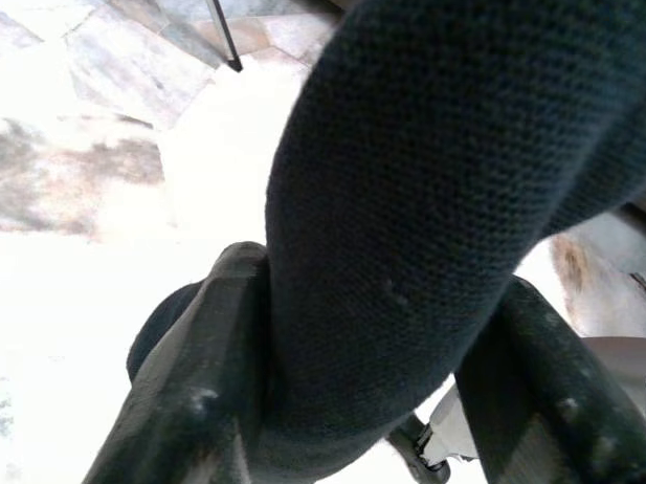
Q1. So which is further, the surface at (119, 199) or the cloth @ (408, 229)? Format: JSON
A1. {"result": "surface at (119, 199)"}

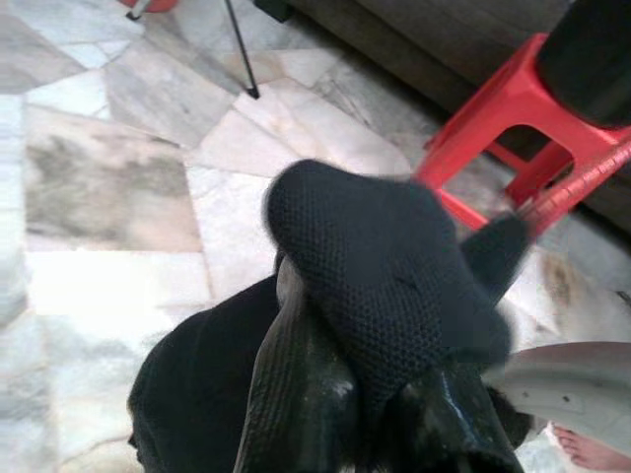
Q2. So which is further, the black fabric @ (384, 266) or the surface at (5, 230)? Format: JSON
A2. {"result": "surface at (5, 230)"}

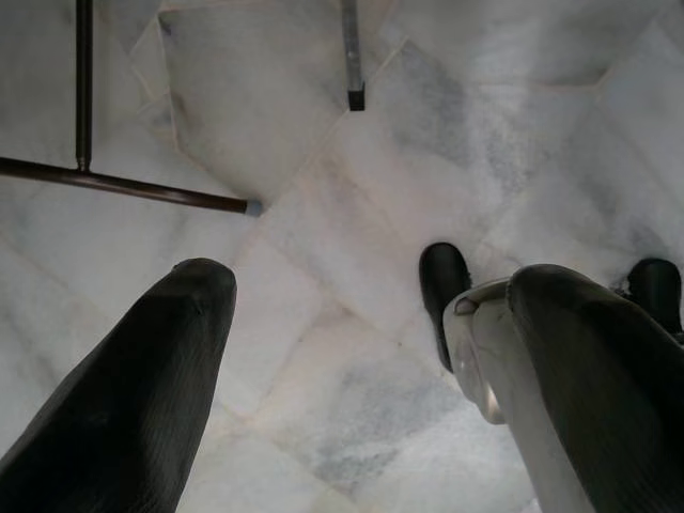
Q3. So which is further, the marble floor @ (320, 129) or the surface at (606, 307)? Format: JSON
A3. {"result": "marble floor @ (320, 129)"}

